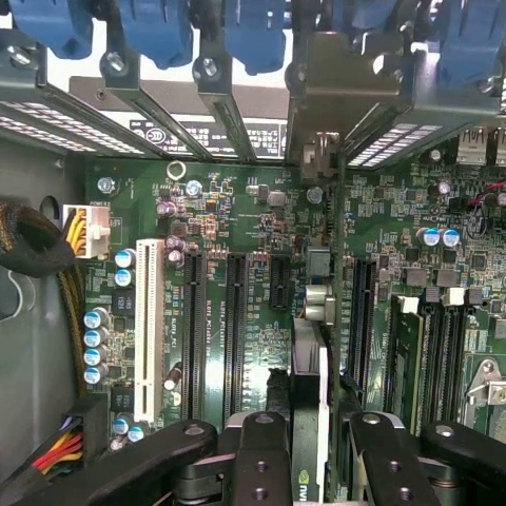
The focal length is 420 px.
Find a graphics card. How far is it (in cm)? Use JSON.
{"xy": [311, 391], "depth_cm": 12.9}
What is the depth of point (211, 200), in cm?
20.0
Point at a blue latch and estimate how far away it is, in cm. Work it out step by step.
Position in the image: (155, 25)
Edge pixels: (124, 34), (192, 34)
Apparent span = 192 - 124 = 68 px
Physical span ≈ 1.3 cm
Distance from the camera = focal length * physical span / apparent span = 420 * 1.3 / 68 = 8.0 cm
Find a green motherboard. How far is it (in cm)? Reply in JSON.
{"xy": [218, 211], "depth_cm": 20.0}
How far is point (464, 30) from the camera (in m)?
0.077
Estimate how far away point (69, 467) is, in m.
0.181
